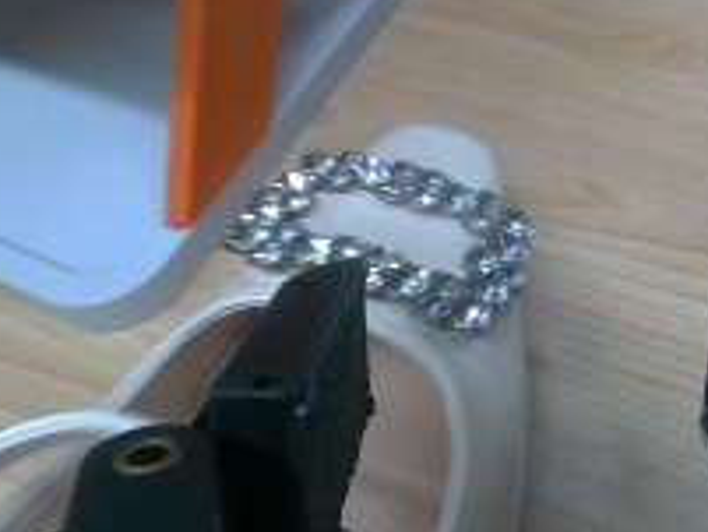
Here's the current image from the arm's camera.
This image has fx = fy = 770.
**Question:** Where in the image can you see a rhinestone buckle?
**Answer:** column 399, row 237

